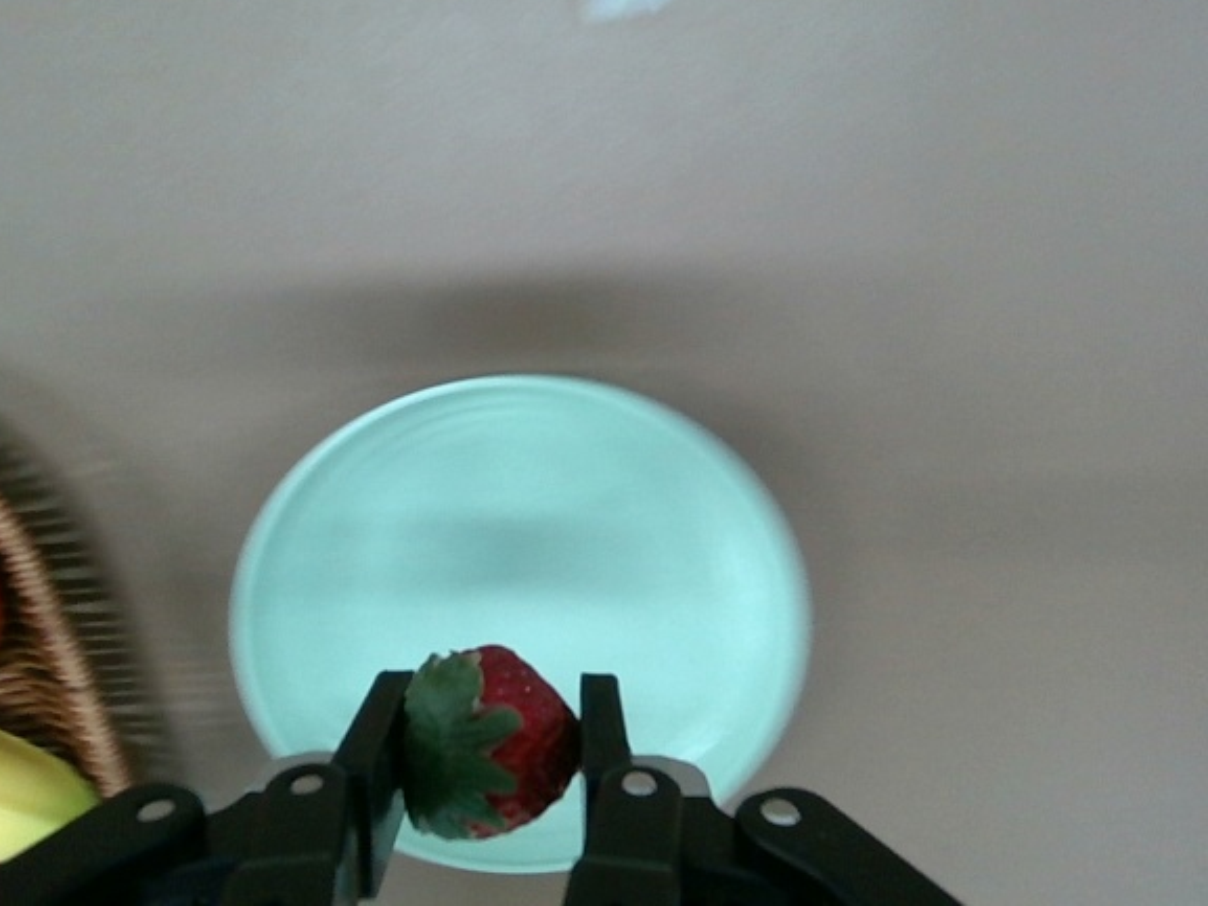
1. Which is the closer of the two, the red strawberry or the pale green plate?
The red strawberry.
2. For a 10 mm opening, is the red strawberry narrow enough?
No.
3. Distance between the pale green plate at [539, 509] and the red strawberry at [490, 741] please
163 mm.
